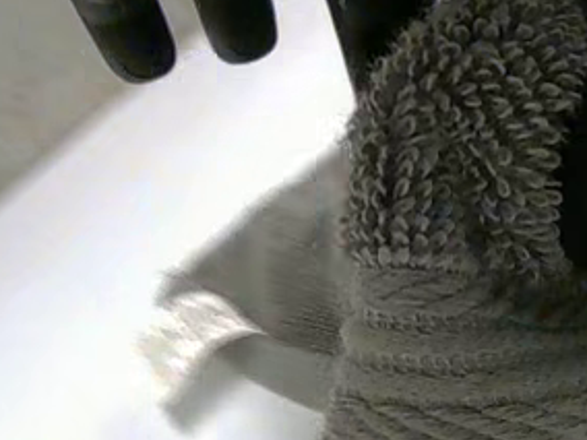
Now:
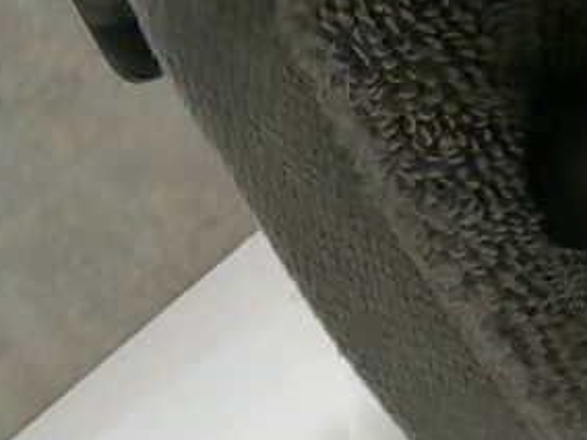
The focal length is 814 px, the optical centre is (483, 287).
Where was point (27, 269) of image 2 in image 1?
out of view
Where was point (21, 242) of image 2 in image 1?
out of view
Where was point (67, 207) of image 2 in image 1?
out of view
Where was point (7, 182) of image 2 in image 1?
out of view
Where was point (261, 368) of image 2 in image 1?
out of view
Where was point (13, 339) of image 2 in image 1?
out of view
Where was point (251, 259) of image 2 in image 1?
out of view
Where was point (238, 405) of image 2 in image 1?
out of view
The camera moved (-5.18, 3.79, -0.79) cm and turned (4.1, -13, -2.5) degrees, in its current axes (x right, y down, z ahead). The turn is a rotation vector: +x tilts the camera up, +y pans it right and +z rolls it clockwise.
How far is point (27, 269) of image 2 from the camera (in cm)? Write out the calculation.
Match in image 1: out of view, so can't triangulate
Depth by eye ≈ 59.7 cm
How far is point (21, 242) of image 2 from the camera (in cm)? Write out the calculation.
Match in image 1: out of view, so can't triangulate
Depth by eye ≈ 59.1 cm
